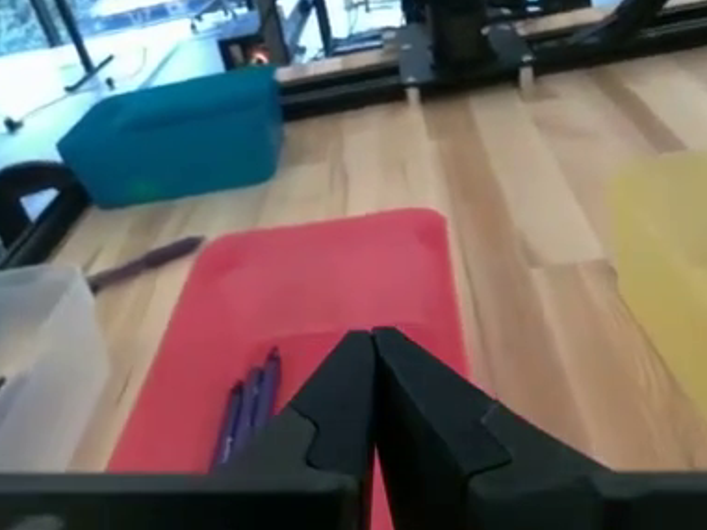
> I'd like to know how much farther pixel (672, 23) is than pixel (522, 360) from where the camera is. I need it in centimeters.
Close to 28.8cm.
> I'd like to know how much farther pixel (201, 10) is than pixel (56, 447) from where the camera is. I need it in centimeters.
Close to 371.0cm.
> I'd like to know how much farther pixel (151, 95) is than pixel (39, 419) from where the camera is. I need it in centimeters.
Close to 32.1cm.
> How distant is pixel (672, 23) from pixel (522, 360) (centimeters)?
Close to 46.0cm.
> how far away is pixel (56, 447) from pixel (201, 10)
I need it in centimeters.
That's roughly 423.4cm.
